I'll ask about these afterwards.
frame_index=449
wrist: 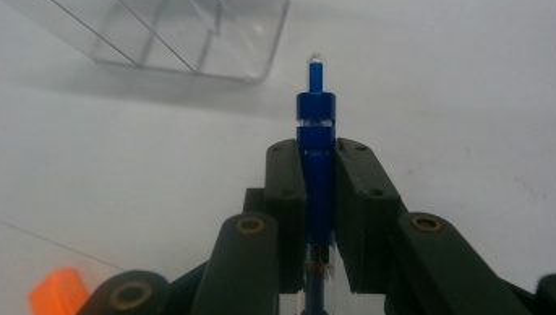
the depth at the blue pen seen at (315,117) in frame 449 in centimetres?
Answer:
10.2 cm
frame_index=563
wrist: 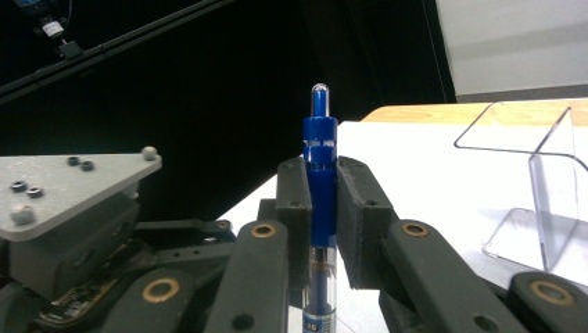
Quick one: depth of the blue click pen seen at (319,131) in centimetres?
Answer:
10.0 cm
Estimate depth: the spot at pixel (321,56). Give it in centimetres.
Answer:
139.9 cm
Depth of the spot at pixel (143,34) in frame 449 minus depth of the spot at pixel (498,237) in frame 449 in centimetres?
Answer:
2.8 cm
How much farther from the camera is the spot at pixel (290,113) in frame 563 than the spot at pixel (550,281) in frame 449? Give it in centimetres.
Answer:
124.7 cm
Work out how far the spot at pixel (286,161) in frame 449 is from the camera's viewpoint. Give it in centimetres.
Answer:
9.3 cm
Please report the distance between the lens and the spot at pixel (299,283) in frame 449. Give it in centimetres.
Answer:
7.8 cm
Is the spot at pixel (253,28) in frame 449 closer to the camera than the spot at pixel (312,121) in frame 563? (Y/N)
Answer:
N
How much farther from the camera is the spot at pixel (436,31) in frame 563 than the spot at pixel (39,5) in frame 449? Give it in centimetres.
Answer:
143.1 cm
